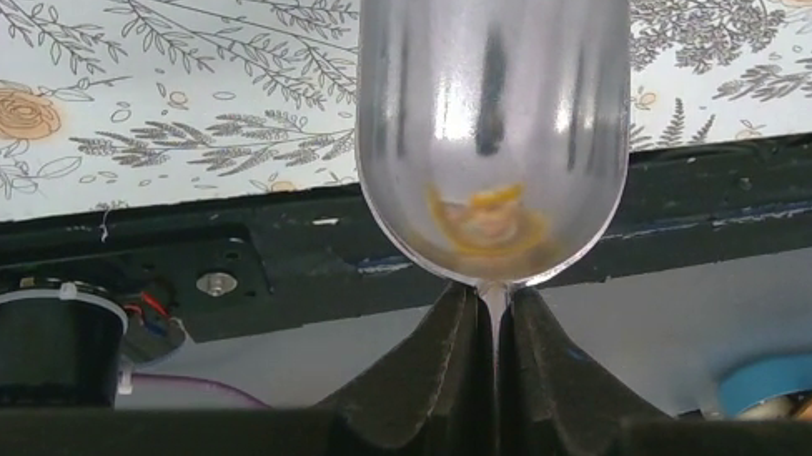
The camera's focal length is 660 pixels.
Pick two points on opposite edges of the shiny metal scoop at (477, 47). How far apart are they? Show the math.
True size ≈ 5.7 cm
Edge pixels: (361, 47), (628, 47)
Size in the image = 628 − 361 = 267 px
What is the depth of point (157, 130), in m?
0.258
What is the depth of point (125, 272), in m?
0.323
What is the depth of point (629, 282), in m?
0.463
